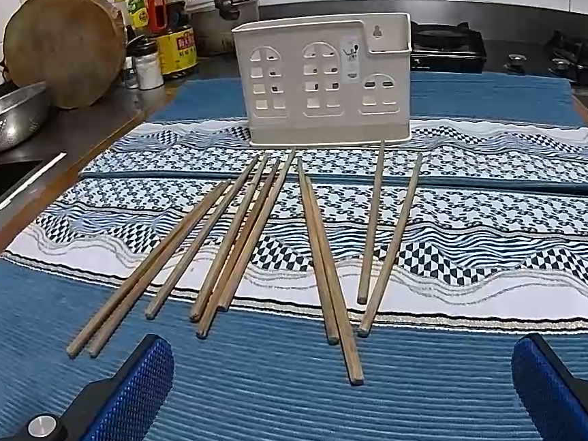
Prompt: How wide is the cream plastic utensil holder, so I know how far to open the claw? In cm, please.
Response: 18.8 cm.

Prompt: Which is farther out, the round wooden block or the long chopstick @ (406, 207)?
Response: The round wooden block.

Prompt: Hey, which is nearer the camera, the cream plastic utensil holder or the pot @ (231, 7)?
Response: The cream plastic utensil holder.

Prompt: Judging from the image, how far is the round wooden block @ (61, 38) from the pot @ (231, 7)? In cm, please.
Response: 42.3 cm.

